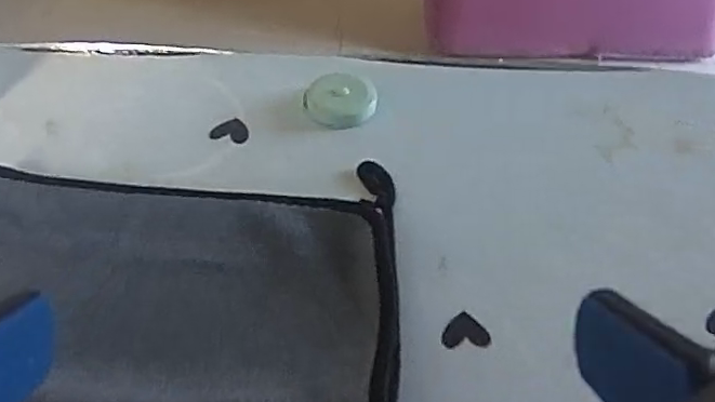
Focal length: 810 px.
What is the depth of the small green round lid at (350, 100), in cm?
58.5
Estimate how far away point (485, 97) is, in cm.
59.3
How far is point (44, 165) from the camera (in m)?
0.54
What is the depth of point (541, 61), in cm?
190.0
